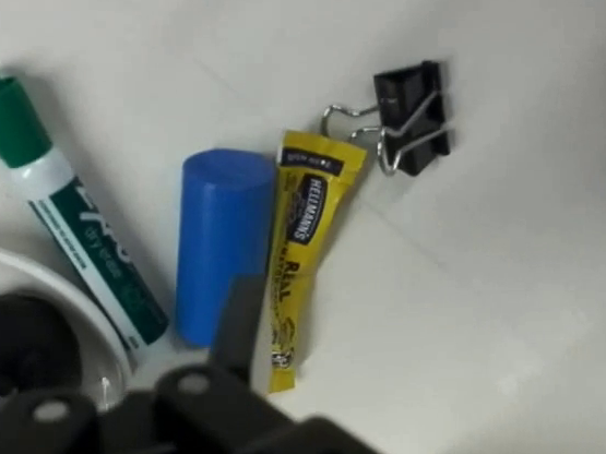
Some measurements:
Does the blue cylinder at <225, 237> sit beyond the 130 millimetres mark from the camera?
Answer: yes
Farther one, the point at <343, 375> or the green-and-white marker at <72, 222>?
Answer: Looks like the point at <343, 375>.
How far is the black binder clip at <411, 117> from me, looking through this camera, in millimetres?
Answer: 250 millimetres from the camera.
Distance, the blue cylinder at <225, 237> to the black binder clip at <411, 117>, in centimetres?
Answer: Just about 7 centimetres.
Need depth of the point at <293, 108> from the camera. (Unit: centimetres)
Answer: Depth: 26 centimetres.
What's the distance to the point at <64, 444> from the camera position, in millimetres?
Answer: Roughly 103 millimetres.
